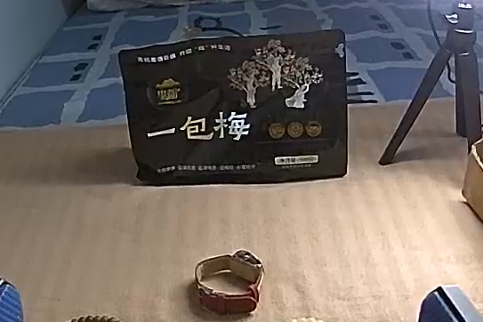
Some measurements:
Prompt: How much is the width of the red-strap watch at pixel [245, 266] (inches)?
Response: about 2.3 in

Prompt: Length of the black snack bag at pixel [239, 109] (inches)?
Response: about 9.3 in

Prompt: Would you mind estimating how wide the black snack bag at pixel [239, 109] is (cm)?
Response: about 15.9 cm

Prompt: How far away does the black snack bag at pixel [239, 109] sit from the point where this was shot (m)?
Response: about 0.591 m

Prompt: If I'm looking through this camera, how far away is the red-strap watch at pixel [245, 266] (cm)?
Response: about 47.2 cm

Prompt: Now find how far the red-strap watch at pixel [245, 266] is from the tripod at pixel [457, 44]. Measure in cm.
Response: about 31.7 cm

